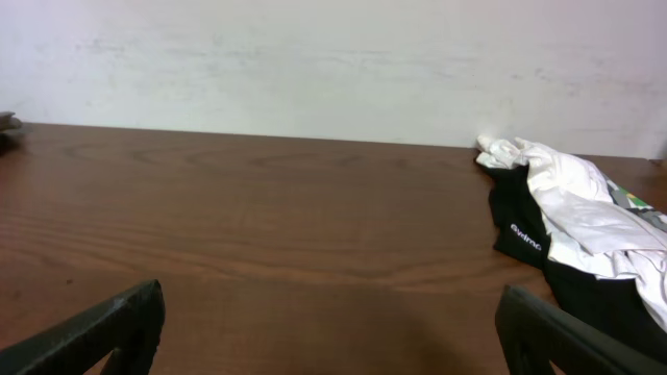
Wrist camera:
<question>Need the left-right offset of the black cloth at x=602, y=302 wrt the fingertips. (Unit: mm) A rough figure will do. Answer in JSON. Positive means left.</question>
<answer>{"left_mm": -245}</answer>
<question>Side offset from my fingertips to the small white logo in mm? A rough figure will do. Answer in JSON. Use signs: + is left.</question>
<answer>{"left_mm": -213}</answer>
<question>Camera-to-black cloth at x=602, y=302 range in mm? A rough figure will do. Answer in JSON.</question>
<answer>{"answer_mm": 302}</answer>
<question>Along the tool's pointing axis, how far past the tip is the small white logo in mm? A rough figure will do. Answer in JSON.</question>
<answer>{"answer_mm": 249}</answer>
